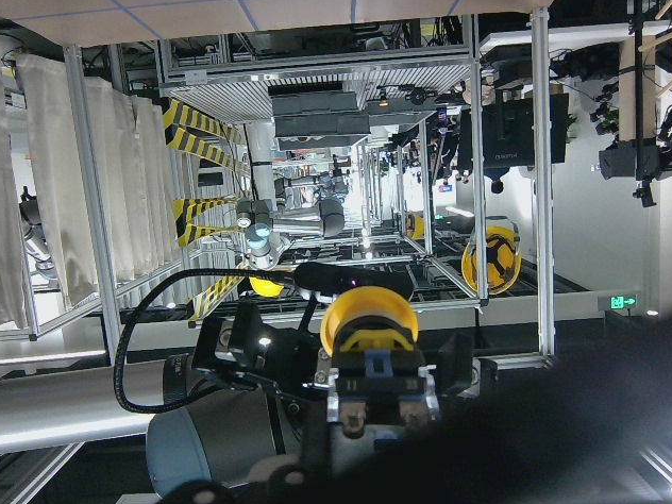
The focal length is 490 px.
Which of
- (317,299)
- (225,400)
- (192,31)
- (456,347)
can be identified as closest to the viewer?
(456,347)

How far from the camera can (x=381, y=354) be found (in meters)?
0.148

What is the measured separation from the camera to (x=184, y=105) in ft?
6.728

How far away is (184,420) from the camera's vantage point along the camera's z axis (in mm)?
405

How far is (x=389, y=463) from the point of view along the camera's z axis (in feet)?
0.335

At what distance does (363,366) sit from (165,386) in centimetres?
43.1

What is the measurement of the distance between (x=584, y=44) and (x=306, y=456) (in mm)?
2394

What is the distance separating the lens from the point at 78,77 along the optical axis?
1.280 metres

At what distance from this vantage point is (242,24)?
120.7 cm

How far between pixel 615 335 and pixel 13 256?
2.495 metres

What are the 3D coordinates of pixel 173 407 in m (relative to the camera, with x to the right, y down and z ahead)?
(-0.136, 0.130, 0.413)

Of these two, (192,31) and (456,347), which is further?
(192,31)

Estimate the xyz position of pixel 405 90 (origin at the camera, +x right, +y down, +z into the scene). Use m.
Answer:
(0.333, -0.772, 2.362)

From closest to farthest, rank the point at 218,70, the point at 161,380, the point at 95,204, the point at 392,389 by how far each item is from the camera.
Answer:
the point at 392,389
the point at 161,380
the point at 95,204
the point at 218,70

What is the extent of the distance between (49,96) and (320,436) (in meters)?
2.597

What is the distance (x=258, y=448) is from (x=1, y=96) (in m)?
2.121

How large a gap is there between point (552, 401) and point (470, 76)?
6.625 ft

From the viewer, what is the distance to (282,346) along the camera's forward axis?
262 mm

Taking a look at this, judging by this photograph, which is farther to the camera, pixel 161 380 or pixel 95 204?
pixel 95 204

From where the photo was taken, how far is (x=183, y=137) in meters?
2.007

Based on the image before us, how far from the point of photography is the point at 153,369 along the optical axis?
55.1 cm

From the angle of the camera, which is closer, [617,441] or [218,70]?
[617,441]

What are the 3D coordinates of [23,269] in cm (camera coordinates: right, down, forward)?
(-136.7, 7.7, 216.0)
